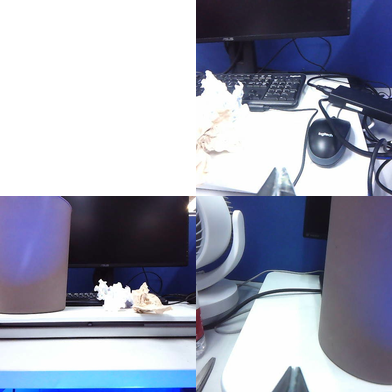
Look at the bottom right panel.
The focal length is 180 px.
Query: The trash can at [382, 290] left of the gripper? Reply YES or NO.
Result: NO
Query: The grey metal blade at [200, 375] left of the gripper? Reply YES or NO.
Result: YES
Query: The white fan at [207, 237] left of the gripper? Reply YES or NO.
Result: YES
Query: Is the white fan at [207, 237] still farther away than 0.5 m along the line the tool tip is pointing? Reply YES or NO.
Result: NO
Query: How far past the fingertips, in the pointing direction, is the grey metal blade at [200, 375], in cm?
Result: 12.3 cm
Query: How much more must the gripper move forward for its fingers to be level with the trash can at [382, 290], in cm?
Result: 10.3 cm
